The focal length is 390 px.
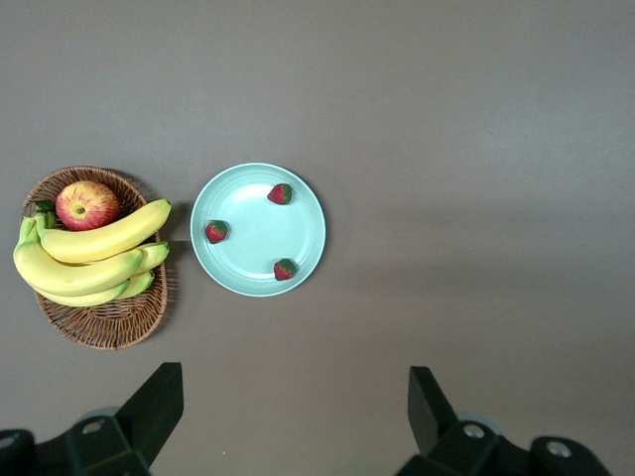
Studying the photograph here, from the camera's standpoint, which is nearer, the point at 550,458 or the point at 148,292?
the point at 550,458

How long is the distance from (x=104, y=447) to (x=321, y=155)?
507 mm

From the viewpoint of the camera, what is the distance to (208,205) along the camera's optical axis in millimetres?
568

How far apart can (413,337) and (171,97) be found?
1.696 ft

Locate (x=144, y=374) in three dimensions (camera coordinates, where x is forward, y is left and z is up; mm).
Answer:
(632, 292, -219)

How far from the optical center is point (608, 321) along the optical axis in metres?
0.61

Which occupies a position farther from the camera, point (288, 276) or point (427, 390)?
point (288, 276)

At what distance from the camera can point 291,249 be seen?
23.03 inches

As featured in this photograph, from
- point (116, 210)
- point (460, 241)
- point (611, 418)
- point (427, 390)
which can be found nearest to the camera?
point (427, 390)

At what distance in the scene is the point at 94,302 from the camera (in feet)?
1.72

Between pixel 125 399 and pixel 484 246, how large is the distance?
25.06 inches

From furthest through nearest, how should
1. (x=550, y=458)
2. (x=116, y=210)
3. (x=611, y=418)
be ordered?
(x=611, y=418)
(x=116, y=210)
(x=550, y=458)

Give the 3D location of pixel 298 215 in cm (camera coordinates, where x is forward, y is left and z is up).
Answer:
(57.7, 3.4, 4.0)

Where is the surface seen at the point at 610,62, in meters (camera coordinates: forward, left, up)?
(0.539, -0.409, 0.253)

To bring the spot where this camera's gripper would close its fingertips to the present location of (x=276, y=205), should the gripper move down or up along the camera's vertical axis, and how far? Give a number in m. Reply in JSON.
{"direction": "up", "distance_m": 0.117}

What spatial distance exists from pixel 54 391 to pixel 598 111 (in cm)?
96.2

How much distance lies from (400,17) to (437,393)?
21.59 inches

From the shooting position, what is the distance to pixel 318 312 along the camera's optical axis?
60.9 cm

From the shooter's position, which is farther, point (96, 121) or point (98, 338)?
point (98, 338)

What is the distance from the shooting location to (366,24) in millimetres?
533

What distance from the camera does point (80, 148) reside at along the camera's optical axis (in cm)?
56.7

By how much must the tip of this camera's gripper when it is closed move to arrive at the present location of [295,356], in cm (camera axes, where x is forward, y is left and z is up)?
(45.9, 3.1, -12.3)

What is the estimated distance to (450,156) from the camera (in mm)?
564

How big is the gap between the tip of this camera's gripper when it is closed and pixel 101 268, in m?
0.44

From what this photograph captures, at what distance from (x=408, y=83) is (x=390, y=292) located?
310 mm

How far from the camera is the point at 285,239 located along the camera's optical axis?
0.58 meters

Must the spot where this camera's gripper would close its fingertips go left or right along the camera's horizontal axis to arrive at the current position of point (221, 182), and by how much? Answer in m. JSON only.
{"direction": "left", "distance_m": 0.133}
